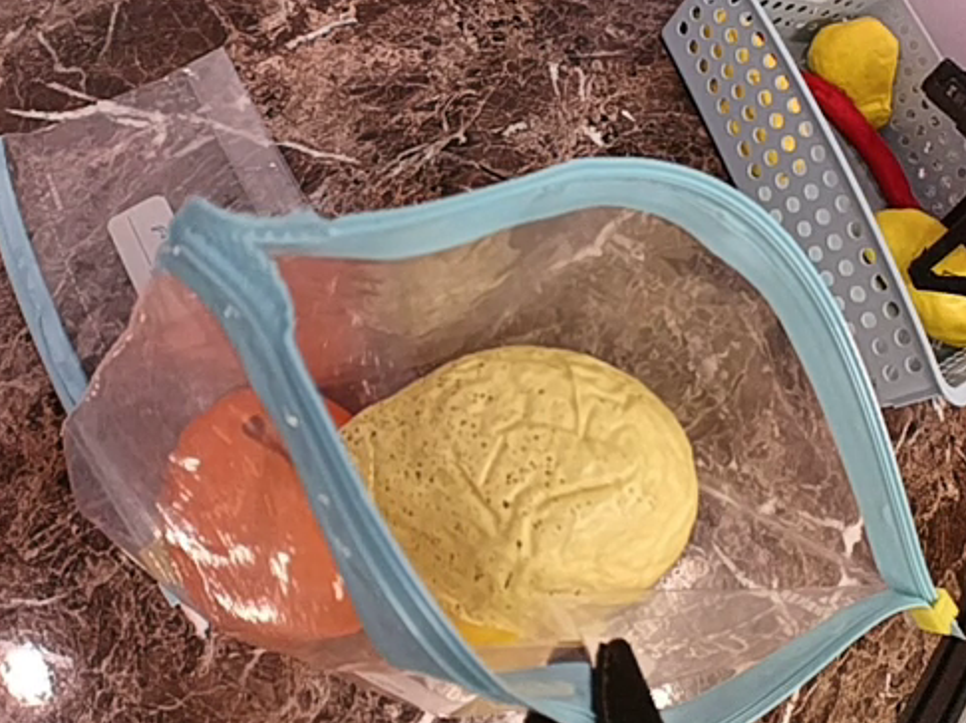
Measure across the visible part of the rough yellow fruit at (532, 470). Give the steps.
Physical size ≈ 6.1 cm
Endpoints: (468, 356), (606, 603)
Size in pixels = √((606 - 468)² + (603 - 356)²) = 283 px
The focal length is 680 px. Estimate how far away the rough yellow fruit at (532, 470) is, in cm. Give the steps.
Distance = focal length · physical size / size in pixels = 680 · 6.1 / 283 = 14.7 cm
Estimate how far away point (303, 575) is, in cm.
13.3
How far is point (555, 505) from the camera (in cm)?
13.3
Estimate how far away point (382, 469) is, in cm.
13.6
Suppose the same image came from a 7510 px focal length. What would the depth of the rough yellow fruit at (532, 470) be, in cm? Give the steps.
Distance = focal length · physical size / size in pixels = 7510 · 6.1 / 283 = 161.9 cm
